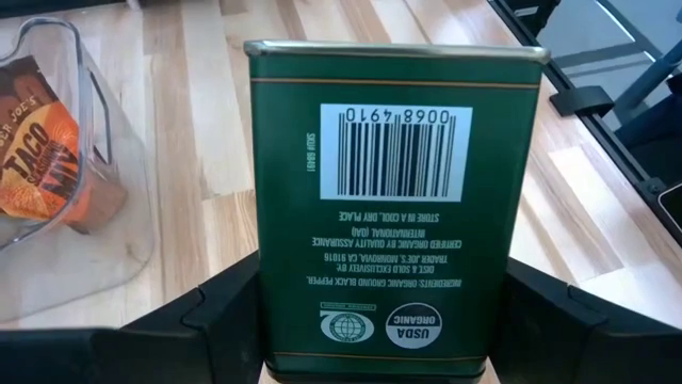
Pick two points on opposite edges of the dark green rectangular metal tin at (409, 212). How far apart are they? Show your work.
Real size ~ 5.4 cm
Opposite edges: (257, 212), (516, 212)
Size in the image = 516 - 257 = 259 px
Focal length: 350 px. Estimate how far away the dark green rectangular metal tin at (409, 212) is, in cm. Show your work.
Depth = focal length * real size / size in the image = 350 * 5.4 / 259 = 7.3 cm
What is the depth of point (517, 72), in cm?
6.2
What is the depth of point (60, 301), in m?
0.244
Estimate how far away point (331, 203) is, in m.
0.070
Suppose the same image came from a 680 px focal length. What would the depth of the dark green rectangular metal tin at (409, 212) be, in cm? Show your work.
Depth = focal length * real size / size in the image = 680 * 5.4 / 259 = 14.2 cm
